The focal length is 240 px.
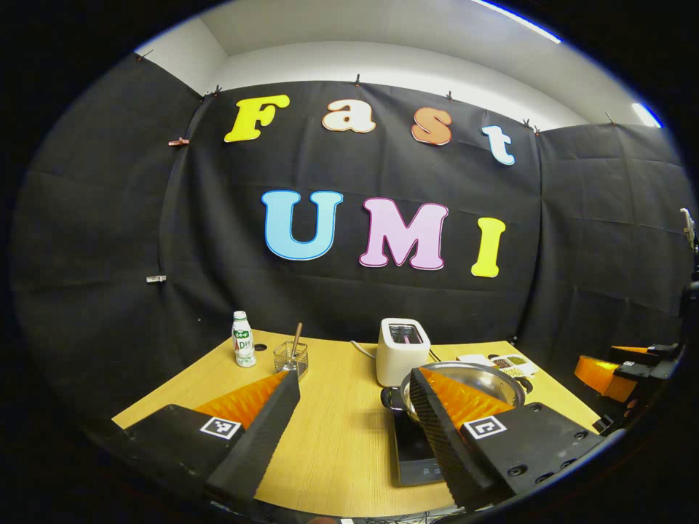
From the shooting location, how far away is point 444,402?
0.304 ft

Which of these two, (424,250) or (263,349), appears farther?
(424,250)

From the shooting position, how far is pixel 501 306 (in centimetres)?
96.4

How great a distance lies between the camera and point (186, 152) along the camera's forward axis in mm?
869

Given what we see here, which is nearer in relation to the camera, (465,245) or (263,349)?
(263,349)

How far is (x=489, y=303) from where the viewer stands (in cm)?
96.3

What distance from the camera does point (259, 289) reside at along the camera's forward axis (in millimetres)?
971

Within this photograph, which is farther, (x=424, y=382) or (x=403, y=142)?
(x=403, y=142)

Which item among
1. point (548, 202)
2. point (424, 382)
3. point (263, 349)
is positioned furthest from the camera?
point (548, 202)

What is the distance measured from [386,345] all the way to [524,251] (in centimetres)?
90.2

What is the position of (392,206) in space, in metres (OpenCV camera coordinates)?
(0.169, -0.255, 0.915)

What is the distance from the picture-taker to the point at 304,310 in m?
0.986

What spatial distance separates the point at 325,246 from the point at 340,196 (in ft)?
0.782

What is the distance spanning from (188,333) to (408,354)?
1.013 metres

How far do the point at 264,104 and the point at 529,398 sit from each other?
166.3cm

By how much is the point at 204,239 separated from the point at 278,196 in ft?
1.365

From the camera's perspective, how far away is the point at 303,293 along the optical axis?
3.202 feet

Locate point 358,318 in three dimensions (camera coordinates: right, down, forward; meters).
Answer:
(0.038, 0.275, 0.989)

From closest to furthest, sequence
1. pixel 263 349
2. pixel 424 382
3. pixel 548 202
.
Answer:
1. pixel 424 382
2. pixel 263 349
3. pixel 548 202

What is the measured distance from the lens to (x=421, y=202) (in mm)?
911

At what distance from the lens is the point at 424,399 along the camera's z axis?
4.07 inches

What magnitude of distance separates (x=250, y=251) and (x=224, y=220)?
20.4cm

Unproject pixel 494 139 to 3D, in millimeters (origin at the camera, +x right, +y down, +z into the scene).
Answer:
(713, -707, 852)
